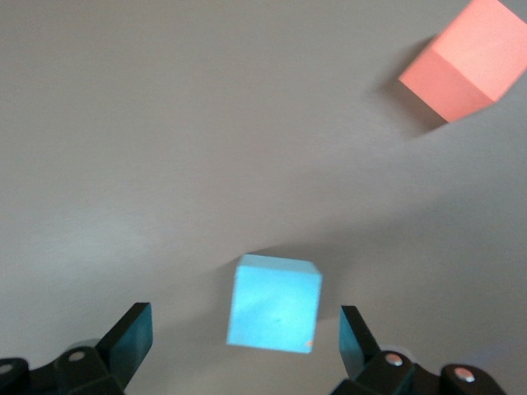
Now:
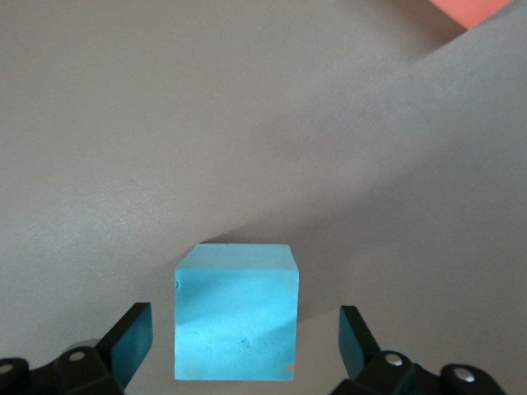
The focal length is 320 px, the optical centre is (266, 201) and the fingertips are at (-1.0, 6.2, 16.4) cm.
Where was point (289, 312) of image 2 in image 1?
[311, 303]
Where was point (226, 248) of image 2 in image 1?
[267, 258]
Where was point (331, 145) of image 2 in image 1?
[346, 192]
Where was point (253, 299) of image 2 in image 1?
[286, 291]
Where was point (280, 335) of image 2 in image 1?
[303, 318]
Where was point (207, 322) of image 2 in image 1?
[253, 305]
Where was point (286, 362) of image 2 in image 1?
[306, 339]
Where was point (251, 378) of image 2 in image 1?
[280, 348]
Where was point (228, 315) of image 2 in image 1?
[268, 301]
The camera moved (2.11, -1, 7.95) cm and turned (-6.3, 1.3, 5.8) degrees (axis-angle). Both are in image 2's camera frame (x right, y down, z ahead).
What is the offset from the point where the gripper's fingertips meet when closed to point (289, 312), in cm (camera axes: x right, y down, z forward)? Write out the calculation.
Same point in image 1: (311, 303)
Lens distortion: small
Corrected for the turn = (311, 303) rotated by (6.3, -1.3, -5.8) degrees = (311, 261)
Shift in y = 261 - 312 = -51 px
Pixels from centre = 261 - 201 = 60 px
Depth = (focal length * move down - pixels from centre * move ahead) / shift = (320 * (-1) - 60 * 7.95) / (-51) = (-320 - 477) / (-51) = -797 / (-51) = 15.6 cm
Right of the camera = (x - centre x) * depth / focal length = (289 - 266) * 15.6 / 320 = 1.1 cm
Down from the camera = (y - centre y) * depth / focal length = (312 - 201) * 15.6 / 320 = 5.4 cm
From the fingertips = (right, down, depth) - fingertips = (1.1, 5.4, 15.6) - (-1.0, 6.2, 16.4) = (2.1, -0.8, -0.8) cm
Would closing now pinch that exact spot? maybe
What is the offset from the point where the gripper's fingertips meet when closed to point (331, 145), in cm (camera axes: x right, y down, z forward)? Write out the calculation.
Same point in image 1: (346, 192)
Lens distortion: small
Corrected for the turn = (346, 192) rotated by (6.3, -1.3, -5.8) degrees = (336, 149)
Shift in x = 336 - 331 = 5 px, too small to triangulate
Estimated depth ≈ 20.8 cm
Right of the camera = (x - centre x) * depth / focal length = (331 - 266) * 20.8 / 320 = 4.2 cm
Down from the camera = (y - centre y) * depth / focal length = (145 - 201) * 20.8 / 320 = -3.6 cm
From the fingertips = (right, down, depth) - fingertips = (4.2, -3.6, 20.8) - (-1.0, 6.2, 16.4) = (5.2, -9.8, 4.4) cm
Would closing now pinch that exact spot? no
